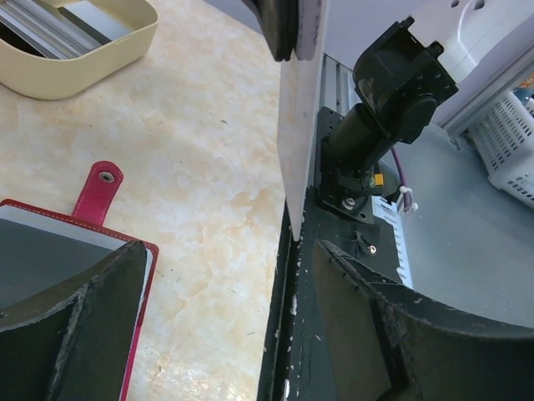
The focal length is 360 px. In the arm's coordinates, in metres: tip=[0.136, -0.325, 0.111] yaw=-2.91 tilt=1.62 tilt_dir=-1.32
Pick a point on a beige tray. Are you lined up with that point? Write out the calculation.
Beige tray: at (42, 78)
Going straight down, the gripper lands at: (160, 339)
Gap right in the image ≈ -0.124 m
Gap up in the image ≈ 0.166 m
Image right, in the arm's axes = (cos(yaw), sin(yaw)) = (cos(-2.91), sin(-2.91)) = (-0.973, -0.230)
Image up, in the arm's axes = (-sin(yaw), cos(yaw)) = (0.230, -0.973)
Move = gap right * image right + gap up * image up = -0.124 * (-0.973, -0.230) + 0.166 * (0.230, -0.973) = (0.159, -0.133) m
Goal = tip + move = (0.136, -0.325) + (0.159, -0.133) = (0.295, -0.458) m
Length of the move = sqrt(0.159^2 + (-0.133)^2) = 0.207 m
Lined up (within 0.02 m)? 0.207 >= 0.02, so no
